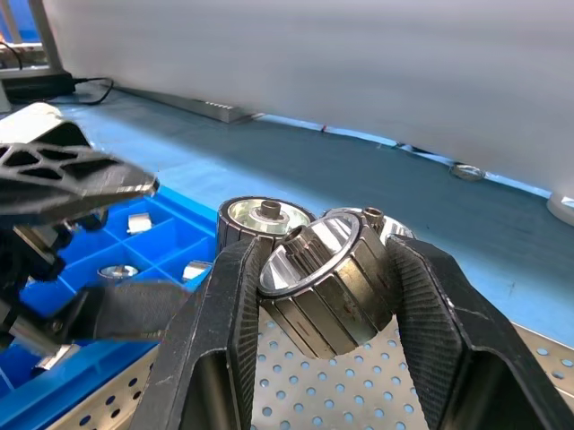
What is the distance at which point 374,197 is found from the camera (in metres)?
0.481

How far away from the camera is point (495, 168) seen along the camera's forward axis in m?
0.538

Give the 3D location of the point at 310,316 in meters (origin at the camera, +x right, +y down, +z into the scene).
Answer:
(0.007, 0.025, 0.088)

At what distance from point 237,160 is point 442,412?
0.533 meters

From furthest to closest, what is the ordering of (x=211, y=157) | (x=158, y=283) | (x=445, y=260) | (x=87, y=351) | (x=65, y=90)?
(x=65, y=90)
(x=211, y=157)
(x=87, y=351)
(x=158, y=283)
(x=445, y=260)

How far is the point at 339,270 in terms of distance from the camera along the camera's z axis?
8.3 centimetres

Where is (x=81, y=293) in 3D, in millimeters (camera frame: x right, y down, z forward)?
(-93, 36, 162)

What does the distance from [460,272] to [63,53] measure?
1.253 m

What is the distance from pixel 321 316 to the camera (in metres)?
0.087

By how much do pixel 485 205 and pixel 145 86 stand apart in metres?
0.790

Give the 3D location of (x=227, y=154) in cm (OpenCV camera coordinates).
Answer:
(-9.4, -10.4, 59.6)

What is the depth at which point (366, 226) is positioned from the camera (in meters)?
0.091

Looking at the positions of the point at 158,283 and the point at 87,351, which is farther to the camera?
the point at 87,351

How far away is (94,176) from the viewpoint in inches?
4.33

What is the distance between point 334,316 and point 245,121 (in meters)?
0.731

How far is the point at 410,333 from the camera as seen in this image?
0.271 feet

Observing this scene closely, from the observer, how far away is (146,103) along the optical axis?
86.7cm

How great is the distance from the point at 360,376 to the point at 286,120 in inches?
23.55

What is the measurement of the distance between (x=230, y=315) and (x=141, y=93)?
963 mm

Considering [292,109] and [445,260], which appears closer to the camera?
[445,260]

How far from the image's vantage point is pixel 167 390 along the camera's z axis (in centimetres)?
5.7

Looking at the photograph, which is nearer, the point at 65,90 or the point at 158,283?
the point at 158,283

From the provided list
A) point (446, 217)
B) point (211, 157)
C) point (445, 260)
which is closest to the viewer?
point (445, 260)
